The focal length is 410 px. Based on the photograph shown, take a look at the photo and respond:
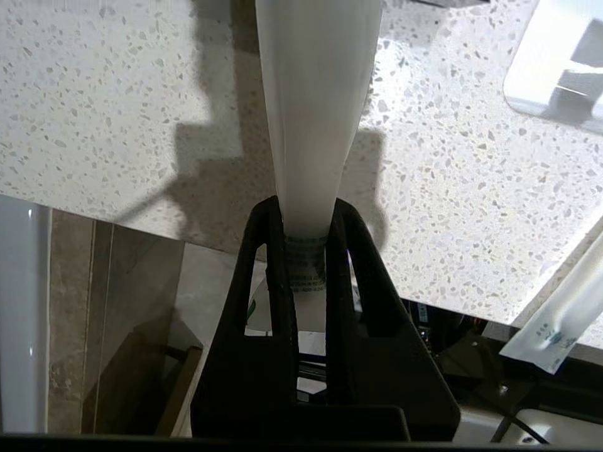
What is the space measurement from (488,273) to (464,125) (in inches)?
3.81

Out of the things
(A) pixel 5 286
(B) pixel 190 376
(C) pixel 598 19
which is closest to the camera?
(C) pixel 598 19

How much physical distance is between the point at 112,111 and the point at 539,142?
0.808ft

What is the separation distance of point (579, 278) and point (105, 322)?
2.274 ft

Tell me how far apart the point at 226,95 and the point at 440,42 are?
0.388ft

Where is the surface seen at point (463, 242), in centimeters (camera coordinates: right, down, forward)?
(9.9, 1.0, 26.1)

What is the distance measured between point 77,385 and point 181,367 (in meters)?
0.708

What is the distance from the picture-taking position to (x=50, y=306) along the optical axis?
0.597 m

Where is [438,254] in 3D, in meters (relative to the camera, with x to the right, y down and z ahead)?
(0.086, 0.018, 0.265)

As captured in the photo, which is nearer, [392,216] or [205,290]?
[392,216]

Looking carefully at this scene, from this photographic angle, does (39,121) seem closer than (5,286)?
Yes

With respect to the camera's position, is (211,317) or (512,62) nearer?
(512,62)

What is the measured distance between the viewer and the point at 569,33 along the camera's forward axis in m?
0.214

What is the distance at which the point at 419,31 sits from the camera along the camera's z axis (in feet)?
0.717

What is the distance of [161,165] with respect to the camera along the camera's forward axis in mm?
247

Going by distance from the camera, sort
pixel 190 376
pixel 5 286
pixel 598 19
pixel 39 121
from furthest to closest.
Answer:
pixel 190 376 → pixel 5 286 → pixel 39 121 → pixel 598 19

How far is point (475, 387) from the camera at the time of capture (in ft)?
1.434

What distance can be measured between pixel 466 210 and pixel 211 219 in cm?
15.7

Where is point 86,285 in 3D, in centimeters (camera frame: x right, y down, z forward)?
(-32.1, 8.9, 58.4)

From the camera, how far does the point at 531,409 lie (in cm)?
42.6

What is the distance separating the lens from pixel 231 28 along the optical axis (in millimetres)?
218

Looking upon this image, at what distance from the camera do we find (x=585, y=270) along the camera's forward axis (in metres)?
0.254

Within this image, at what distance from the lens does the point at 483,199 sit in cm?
25.0
